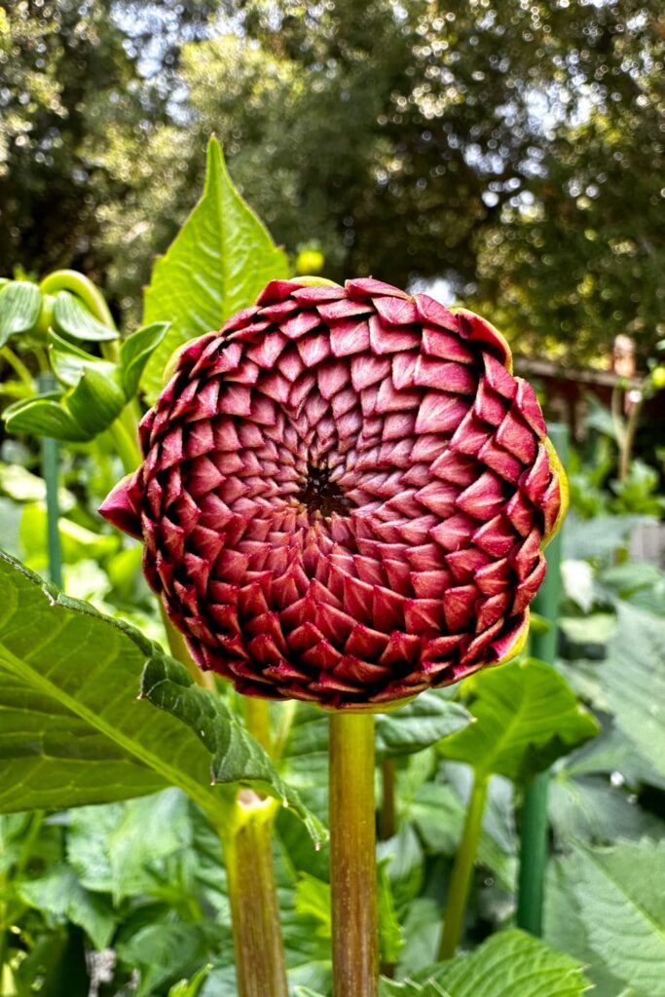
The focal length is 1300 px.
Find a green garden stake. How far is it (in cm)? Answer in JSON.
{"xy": [540, 782], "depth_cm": 65.5}
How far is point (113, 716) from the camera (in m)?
0.448
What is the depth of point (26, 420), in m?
0.454
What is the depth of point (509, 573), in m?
0.388
